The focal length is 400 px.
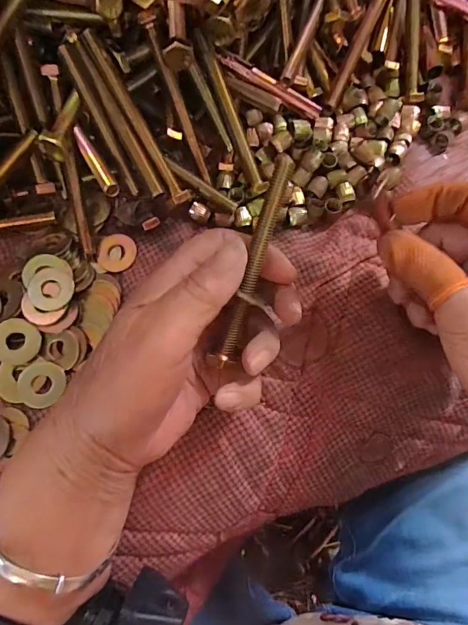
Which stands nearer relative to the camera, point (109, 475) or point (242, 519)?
point (109, 475)

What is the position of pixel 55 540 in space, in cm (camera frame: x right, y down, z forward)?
(-7.5, 9.5, 16.7)

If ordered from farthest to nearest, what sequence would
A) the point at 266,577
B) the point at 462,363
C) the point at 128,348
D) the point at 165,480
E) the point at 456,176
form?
the point at 266,577 → the point at 456,176 → the point at 165,480 → the point at 462,363 → the point at 128,348

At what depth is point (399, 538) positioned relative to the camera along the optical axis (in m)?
0.325

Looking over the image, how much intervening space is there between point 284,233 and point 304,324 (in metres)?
0.061

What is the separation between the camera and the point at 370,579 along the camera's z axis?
0.325 meters

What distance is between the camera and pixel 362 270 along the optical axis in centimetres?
24.9

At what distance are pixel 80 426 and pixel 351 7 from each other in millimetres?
309

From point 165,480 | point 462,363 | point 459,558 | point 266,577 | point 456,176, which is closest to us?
point 462,363

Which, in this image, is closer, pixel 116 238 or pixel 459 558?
pixel 116 238

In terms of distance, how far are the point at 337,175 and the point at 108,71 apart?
151mm

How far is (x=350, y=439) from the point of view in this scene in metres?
0.246

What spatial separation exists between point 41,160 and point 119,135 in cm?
4.8

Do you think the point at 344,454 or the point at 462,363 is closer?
the point at 462,363

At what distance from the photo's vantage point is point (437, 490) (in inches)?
12.70

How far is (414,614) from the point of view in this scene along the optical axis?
11.88 inches

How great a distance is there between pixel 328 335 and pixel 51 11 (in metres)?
0.234

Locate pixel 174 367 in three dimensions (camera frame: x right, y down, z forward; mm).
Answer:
(-24, 22, 158)

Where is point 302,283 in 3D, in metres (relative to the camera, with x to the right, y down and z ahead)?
(0.042, -0.018, 0.245)

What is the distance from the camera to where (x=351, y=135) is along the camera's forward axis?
276mm

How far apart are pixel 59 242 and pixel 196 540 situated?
0.637 feet

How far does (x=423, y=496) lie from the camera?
0.327 meters

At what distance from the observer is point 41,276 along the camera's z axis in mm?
225
